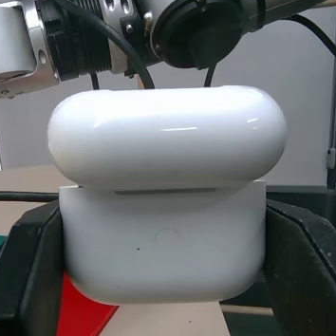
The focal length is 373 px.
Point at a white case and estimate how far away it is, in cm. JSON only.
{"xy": [164, 211], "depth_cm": 8.4}
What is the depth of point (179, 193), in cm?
8.4
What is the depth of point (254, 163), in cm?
7.4
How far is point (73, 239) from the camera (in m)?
0.088
